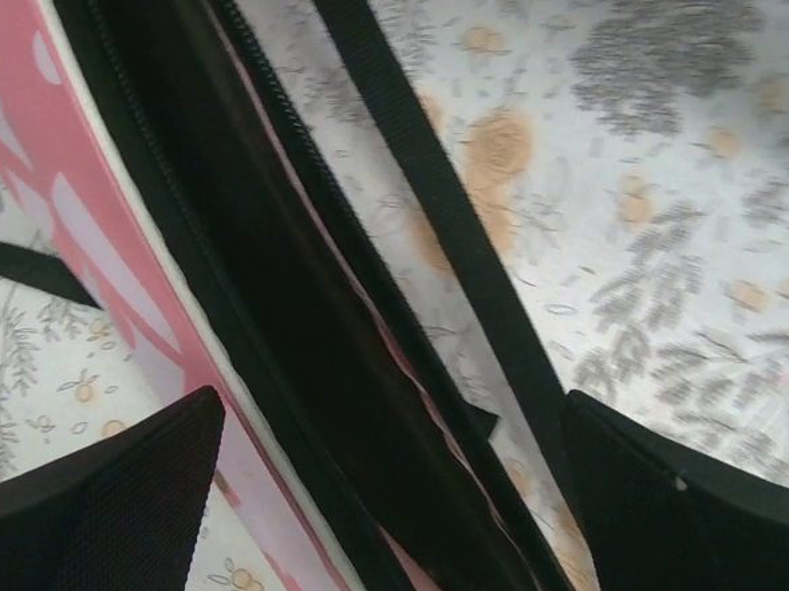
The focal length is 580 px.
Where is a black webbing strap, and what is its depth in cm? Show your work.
Position in the image: (377, 74)
Opposite edges: (445, 253), (484, 233)
Size in the image = sqrt((484 - 445)^2 + (253 - 233)^2) = 44 px
Physical size ≈ 2.0 cm
Distance = focal length * physical size / size in the image = 580 * 2.0 / 44 = 26.4 cm
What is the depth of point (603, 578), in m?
0.119
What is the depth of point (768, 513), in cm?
7.3
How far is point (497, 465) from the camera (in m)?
0.248
